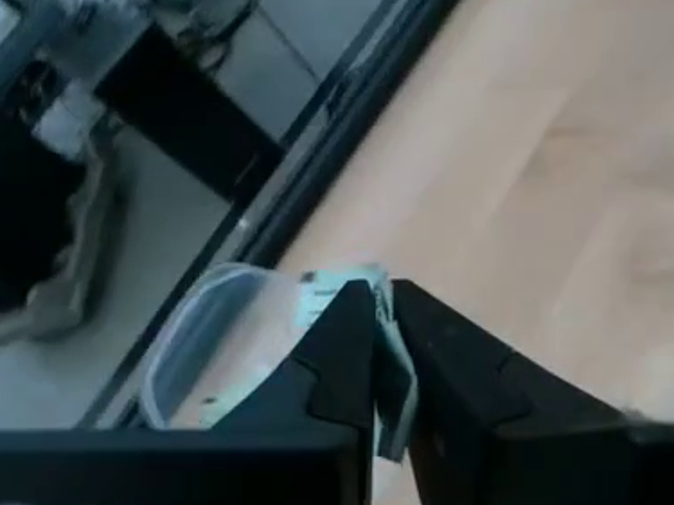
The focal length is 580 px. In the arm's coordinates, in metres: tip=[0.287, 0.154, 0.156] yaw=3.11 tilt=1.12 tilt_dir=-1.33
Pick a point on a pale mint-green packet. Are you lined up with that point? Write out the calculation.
Pale mint-green packet: at (390, 389)
Spot straight below the gripper: (563, 492)
Error right in the image ≈ 0.006 m, after correcting for the viewing angle (in raw pixels, the point is left of the landing spot)
Error up in the image ≈ -0.022 m, after correcting for the viewing angle (in raw pixels, the point is above the landing spot)
Image right, in the arm's axes = (cos(yaw), sin(yaw)) = (cos(3.11), sin(3.11)) = (-1.000, 0.032)
Image up, in the arm's axes = (-sin(yaw), cos(yaw)) = (-0.032, -1.000)
Move = error right · image right + error up · image up = 0.006 · (-1.000, 0.032) + (-0.022) · (-0.032, -1.000) = (-0.005, 0.022) m
New position = tip + move = (0.287, 0.154) + (-0.005, 0.022) = (0.282, 0.176) m
Distance to move = √((-0.005)² + 0.022²) = 0.023 m
Lined up (within 0.02 m)? 0.023 ≥ 0.02, so no
